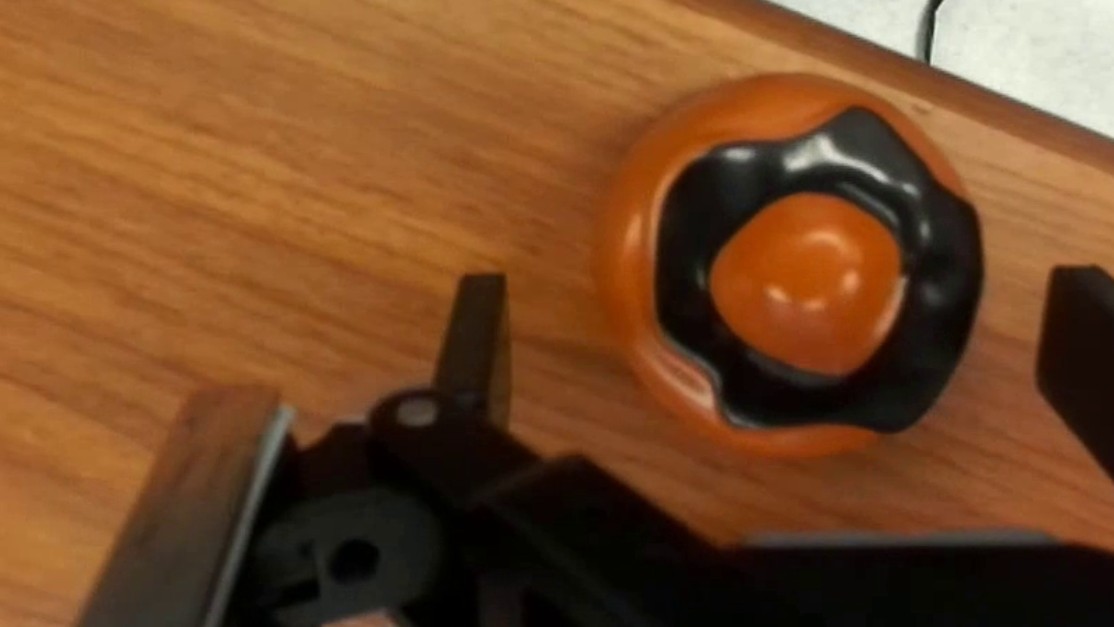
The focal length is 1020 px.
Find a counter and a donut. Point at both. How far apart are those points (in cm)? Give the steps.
Counter: at (127, 46), depth ≈ 18.4 cm
Donut: at (793, 268), depth ≈ 17.0 cm
Difference in the image plane ≈ 12.4 cm
Depth difference = 18.4 - 17.0 = 1.4 cm
Total distance = √(difference in the image plane² + depth difference²) = √(12.4² + 1.4²) = 12.5 cm
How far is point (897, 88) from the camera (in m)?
0.196
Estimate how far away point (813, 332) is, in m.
0.171
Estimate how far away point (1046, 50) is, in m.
1.014
